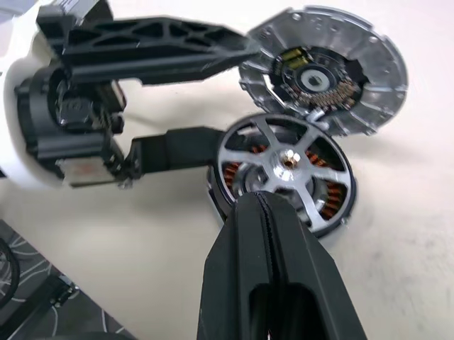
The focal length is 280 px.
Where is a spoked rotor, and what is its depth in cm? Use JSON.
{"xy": [278, 154], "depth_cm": 17.4}
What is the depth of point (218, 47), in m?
0.108
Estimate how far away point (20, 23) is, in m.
0.131
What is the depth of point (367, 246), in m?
0.172
